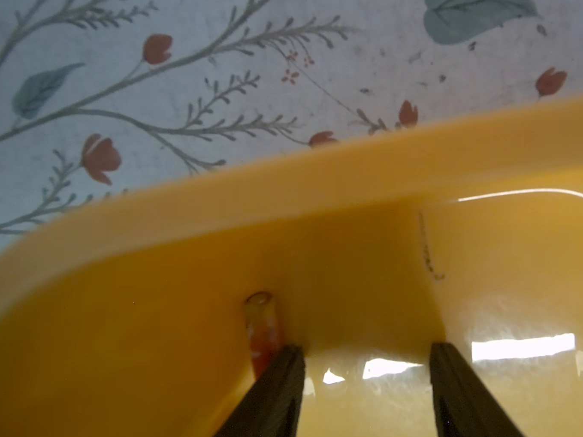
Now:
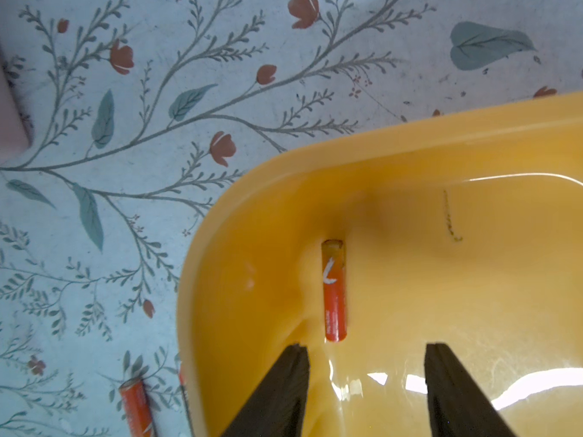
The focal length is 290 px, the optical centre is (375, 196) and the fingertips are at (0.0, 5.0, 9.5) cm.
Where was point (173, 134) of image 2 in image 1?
[23, 139]
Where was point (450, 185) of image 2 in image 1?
[429, 206]
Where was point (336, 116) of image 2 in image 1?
[264, 110]
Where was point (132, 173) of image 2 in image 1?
out of view
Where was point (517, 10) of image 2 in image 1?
out of view
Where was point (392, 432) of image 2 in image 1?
out of view
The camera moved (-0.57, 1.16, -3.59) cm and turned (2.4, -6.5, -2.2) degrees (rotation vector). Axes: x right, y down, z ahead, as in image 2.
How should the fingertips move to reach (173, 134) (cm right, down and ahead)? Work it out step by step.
Match in image 1: (23, 139)
Lens distortion: small
Without the rotation = (23, 139) rotated by (-2.4, 6.5, 2.2) degrees = (99, 146)
Disparity in x = 99 - 173 = -74 px
Pixels from centre = 99 - 375 = -276 px
Depth = (focal length · move right - pixels from centre · move ahead) / disparity = (290 · (-0.57) - (-276) · (-3.59)) / (-74) = (-165.3 - 990.84) / (-74) = -1156.14 / (-74) = 15.6 cm
Right of the camera ≈ -10.8 cm
Down from the camera ≈ -3.1 cm
Offset = (right, down, depth) - fingertips = (-10.8, -3.1, 15.6) - (0.0, 5.0, 9.5) = (-10.8, -8.1, 6.1) cm
Between the fingers? no
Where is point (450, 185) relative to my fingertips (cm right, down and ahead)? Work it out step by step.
Match in image 1: (429, 206)
Lens distortion: small
Without the rotation = (429, 206) rotated by (-2.4, 6.5, 2.2) degrees = (463, 221)
Disparity in y = 221 - 185 = 36 px
Pixels from centre = 221 - 196 = 25 px
Depth = (focal length · move down - pixels from centre · move ahead) / disparity = (290 · 1.16 - 25 · (-3.59)) / 36 = (336.4 - (-89.75)) / 36 = 426.15 / 36 = 11.8 cm
Right of the camera = (x - centre x) · depth / focal length = (450 - 375) · 11.8 / 290 = 3.1 cm
Down from the camera = (y - centre y) · depth / focal length = (185 - 196) · 11.8 / 290 = -0.4 cm
Offset = (right, down, depth) - fingertips = (3.1, -0.4, 11.8) - (0.0, 5.0, 9.5) = (3.1, -5.4, 2.3) cm
Between the fingers? no
